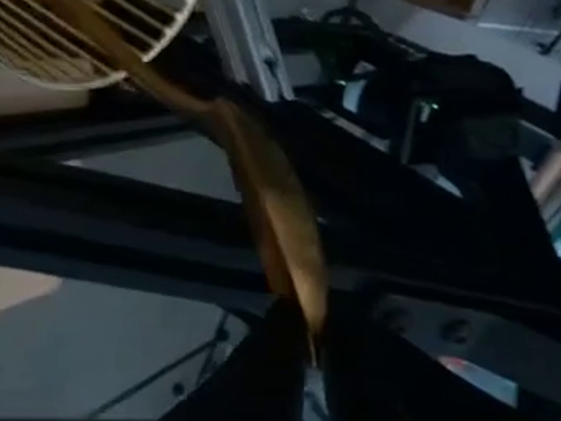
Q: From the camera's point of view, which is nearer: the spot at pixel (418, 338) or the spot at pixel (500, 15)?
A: the spot at pixel (418, 338)
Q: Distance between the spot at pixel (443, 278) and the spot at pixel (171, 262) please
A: 7.6 centimeters
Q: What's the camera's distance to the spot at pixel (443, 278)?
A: 14.9 centimeters
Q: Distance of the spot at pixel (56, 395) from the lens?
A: 197.8 centimeters
